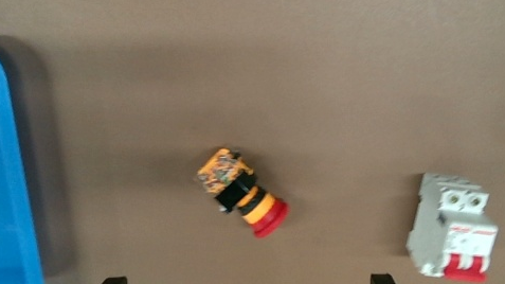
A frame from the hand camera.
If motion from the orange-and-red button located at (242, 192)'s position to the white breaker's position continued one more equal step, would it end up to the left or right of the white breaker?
right
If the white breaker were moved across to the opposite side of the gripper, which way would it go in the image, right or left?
left
